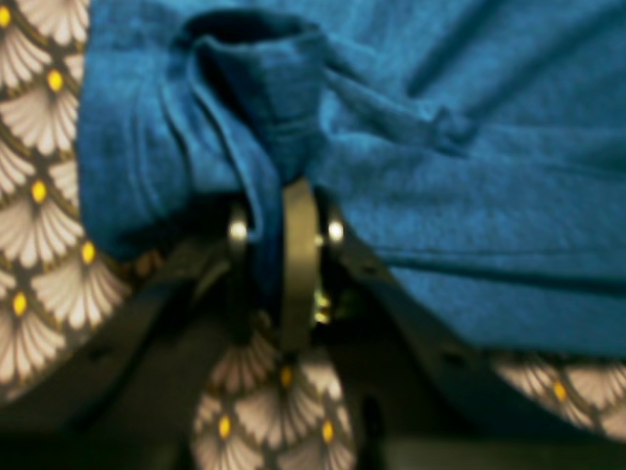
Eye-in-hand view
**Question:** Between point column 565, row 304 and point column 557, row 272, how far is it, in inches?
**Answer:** About 0.5 inches

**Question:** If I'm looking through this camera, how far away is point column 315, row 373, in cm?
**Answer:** About 14.1 centimeters

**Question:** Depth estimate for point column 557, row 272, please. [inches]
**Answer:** About 5.6 inches

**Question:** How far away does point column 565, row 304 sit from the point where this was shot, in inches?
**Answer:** About 5.8 inches

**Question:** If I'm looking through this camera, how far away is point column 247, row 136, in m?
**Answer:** About 0.101 meters

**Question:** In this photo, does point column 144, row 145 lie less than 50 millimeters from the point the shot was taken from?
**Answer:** No

